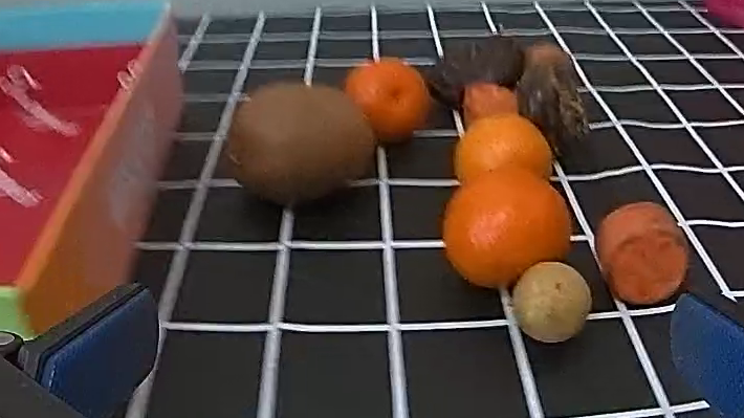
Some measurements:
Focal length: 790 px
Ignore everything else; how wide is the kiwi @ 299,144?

56 millimeters

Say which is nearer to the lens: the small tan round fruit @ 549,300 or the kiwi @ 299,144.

the small tan round fruit

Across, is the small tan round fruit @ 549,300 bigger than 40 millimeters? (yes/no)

no

